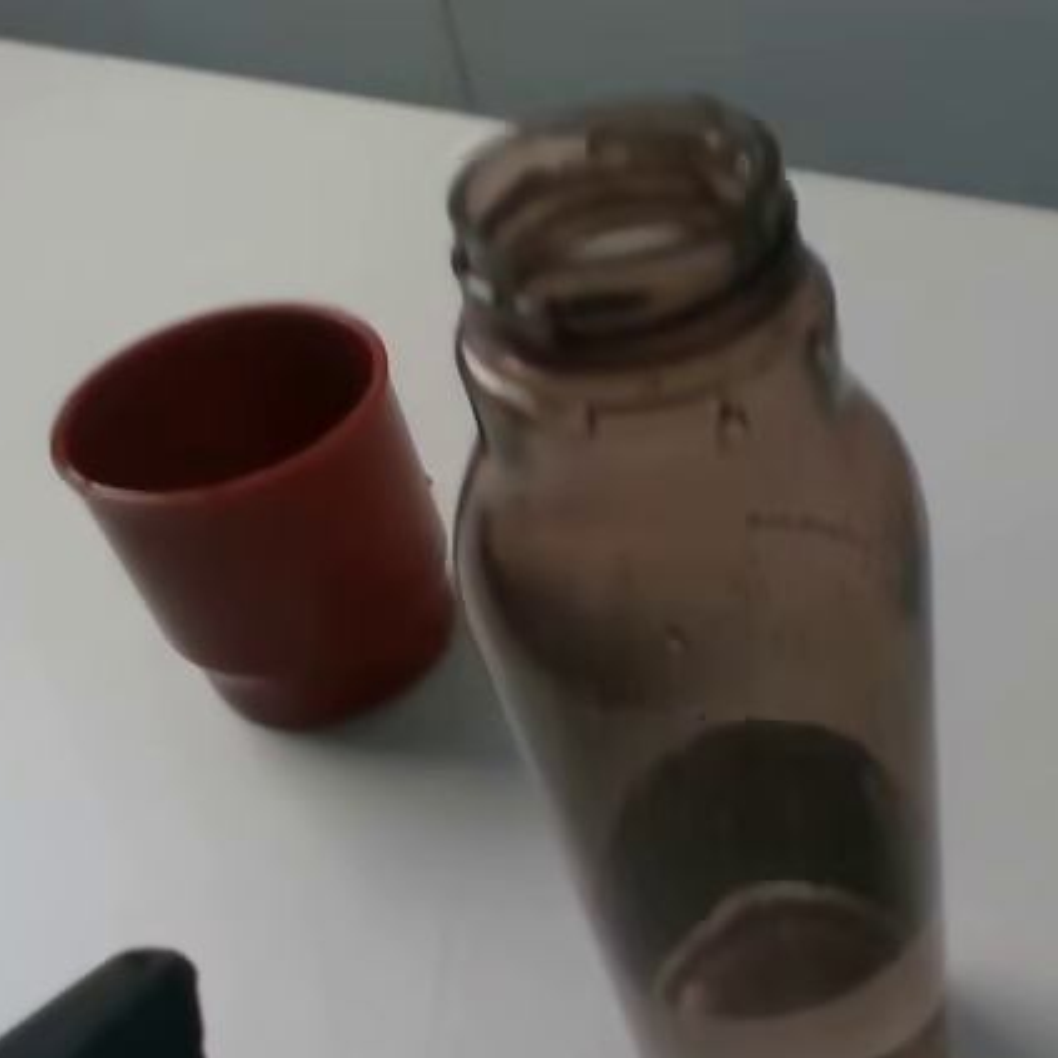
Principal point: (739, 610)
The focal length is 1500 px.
**Question:** Express the location of the bottle relative to the camera as a 3D vector in metres, with the axes being x right, y down, z forward.
**Answer:** (-0.006, -0.009, 0.177)

**Question:** where is the red cup relative to the camera? answer as x, y, z in metres, using x right, y down, z forward.
**Answer:** (-0.137, -0.044, 0.413)

